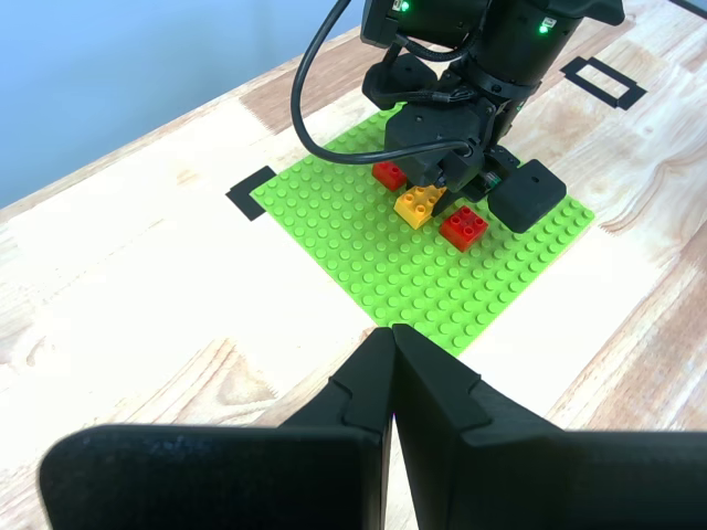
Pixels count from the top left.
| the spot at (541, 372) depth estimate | 36.3 centimetres |
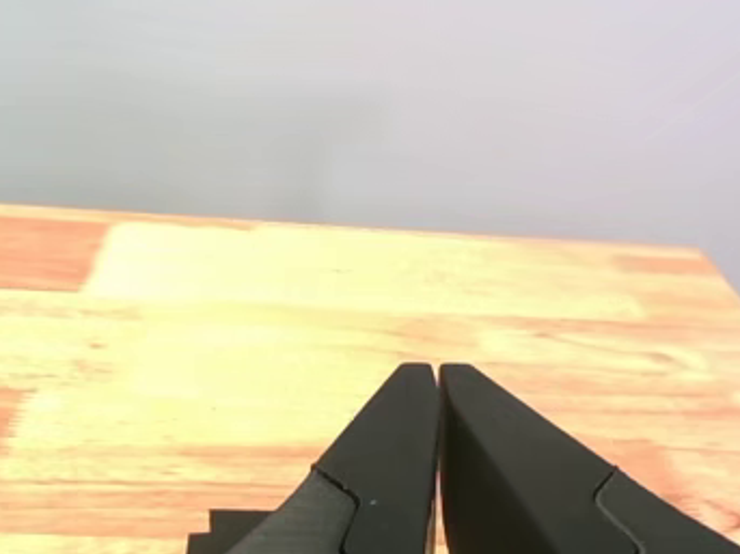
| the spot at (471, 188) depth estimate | 103.8 centimetres |
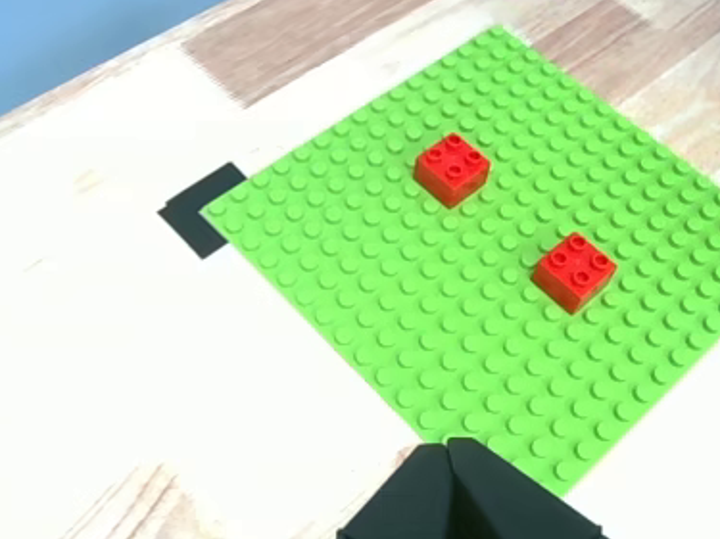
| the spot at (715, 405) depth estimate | 38.5 centimetres |
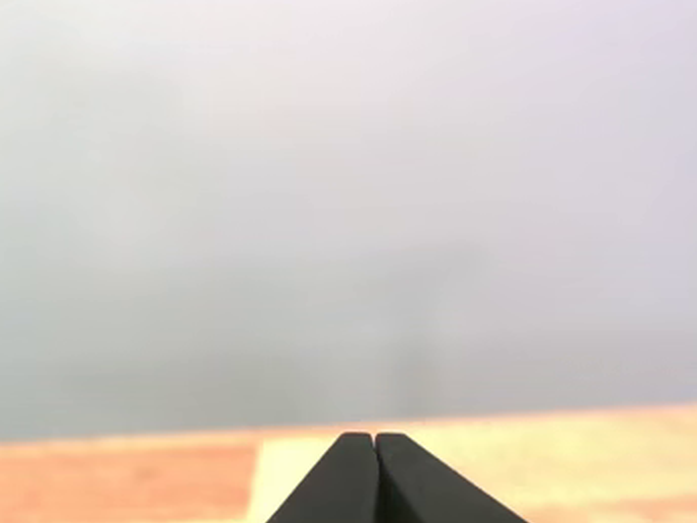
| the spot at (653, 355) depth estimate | 106.0 centimetres |
